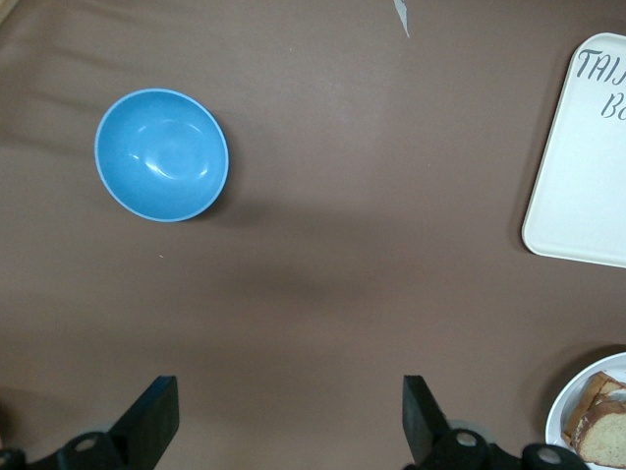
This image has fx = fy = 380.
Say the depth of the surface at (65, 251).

Along the camera's viewing axis, the surface at (65, 251) is 457mm out.

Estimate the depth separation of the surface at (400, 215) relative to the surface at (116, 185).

Along the viewing axis, the surface at (400, 215) lies beyond the surface at (116, 185) by 67mm.

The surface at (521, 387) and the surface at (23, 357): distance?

The distance separating the surface at (521, 387) and the surface at (23, 357) is roughly 675mm.

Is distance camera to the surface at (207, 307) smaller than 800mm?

Yes.

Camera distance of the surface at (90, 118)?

The camera sees the surface at (90, 118) at a depth of 425mm.

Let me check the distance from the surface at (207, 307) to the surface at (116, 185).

The direct distance between the surface at (207, 307) and the surface at (116, 185) works out to 181mm.

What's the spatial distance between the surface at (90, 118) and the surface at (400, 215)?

As the crow flies, the surface at (90, 118) to the surface at (400, 215) is 374mm.

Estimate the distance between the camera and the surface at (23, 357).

In camera coordinates, the surface at (23, 357) has a depth of 484mm.

